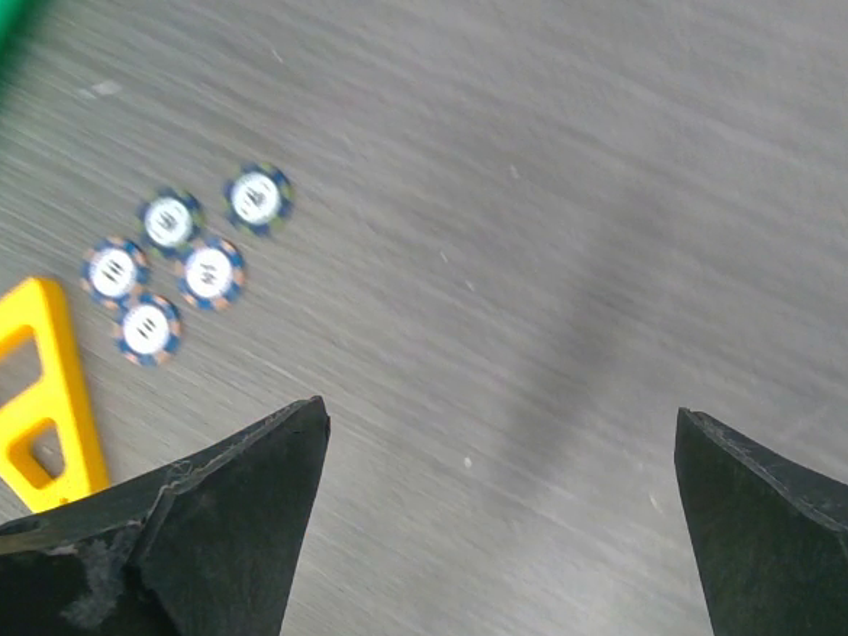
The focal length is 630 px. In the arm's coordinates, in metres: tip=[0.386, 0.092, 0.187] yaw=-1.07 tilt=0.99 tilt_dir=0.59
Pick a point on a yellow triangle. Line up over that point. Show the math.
Yellow triangle: pixel (25, 318)
Spot straight below the gripper: (549, 416)
Gap right in the image: about -0.295 m
Gap up in the image: about 0.053 m
Image right, in the arm's axes = (cos(yaw), sin(yaw)) = (cos(-1.07), sin(-1.07)) = (0.480, -0.877)
Image up, in the arm's axes = (-sin(yaw), cos(yaw)) = (0.877, 0.480)
Move = gap right * image right + gap up * image up = -0.295 * (0.480, -0.877) + 0.053 * (0.877, 0.480) = (-0.095, 0.284) m
New position = tip + move = (0.386, 0.092) + (-0.095, 0.284) = (0.291, 0.376) m
Length of the move = sqrt((-0.095)^2 + 0.284^2) = 0.299 m
Lined up already (within 0.02 m)? 0.299 >= 0.02, so no
